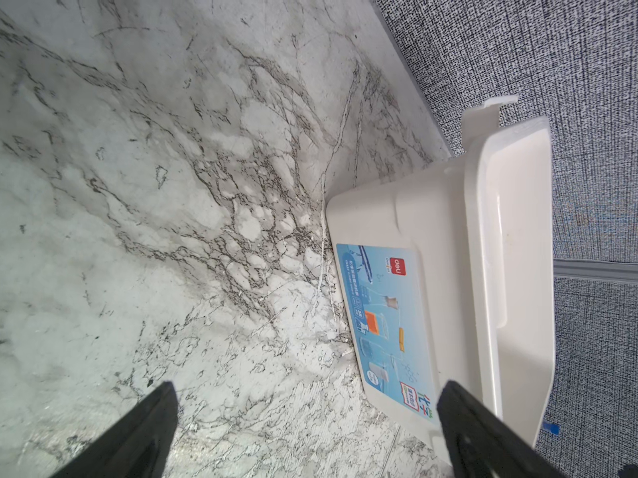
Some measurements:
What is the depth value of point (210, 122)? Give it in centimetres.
22.7 cm or so.
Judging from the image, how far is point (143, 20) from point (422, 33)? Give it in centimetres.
approx 40.1 cm
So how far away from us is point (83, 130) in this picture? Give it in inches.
Its depth is about 6.7 in.
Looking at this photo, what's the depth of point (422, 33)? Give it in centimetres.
Roughly 43.0 cm from the viewpoint.
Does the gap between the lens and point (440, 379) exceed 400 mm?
No.
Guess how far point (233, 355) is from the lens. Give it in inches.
Around 9.6 in.
